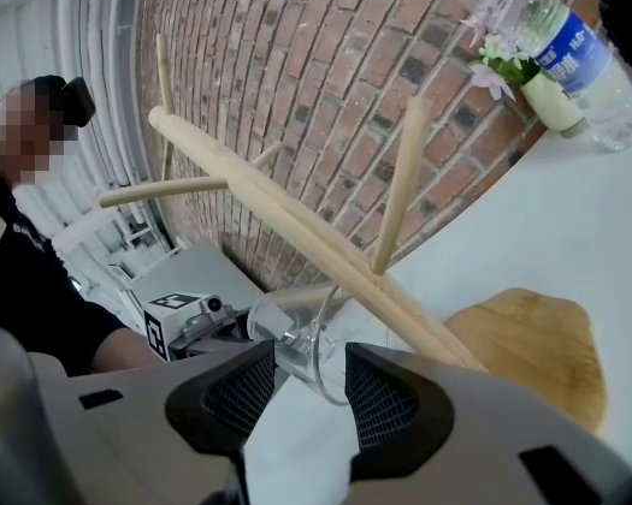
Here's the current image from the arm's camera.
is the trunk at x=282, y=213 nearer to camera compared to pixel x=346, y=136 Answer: Yes.
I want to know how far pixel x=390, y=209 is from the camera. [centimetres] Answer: 6.5 centimetres.
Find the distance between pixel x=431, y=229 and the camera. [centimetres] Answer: 36.5 centimetres.
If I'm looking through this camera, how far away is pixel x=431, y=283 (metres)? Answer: 0.263 metres.
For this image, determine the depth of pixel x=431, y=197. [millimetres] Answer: 330 millimetres.
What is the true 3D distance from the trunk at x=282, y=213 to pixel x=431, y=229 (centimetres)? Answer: 39.0 centimetres.
